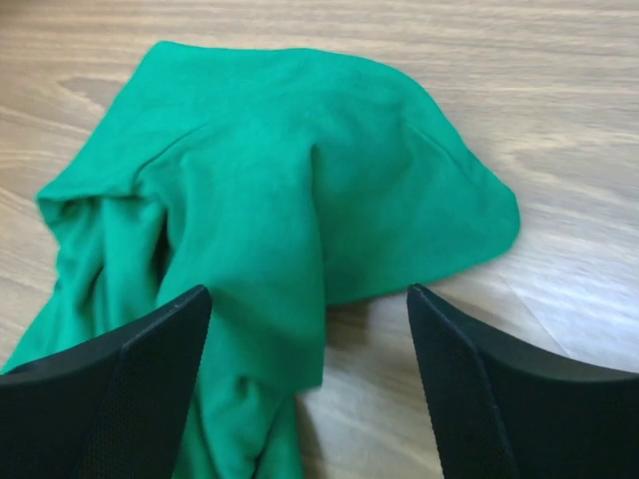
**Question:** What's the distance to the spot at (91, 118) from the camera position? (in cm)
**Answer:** 25.8 centimetres

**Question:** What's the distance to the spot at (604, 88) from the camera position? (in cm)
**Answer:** 16.2 centimetres

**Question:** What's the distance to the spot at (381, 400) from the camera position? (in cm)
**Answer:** 17.7 centimetres

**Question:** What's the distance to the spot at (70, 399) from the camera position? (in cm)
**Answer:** 6.7 centimetres

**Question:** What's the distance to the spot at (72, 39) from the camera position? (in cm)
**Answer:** 27.4 centimetres

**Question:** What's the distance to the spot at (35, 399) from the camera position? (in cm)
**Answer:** 5.9 centimetres

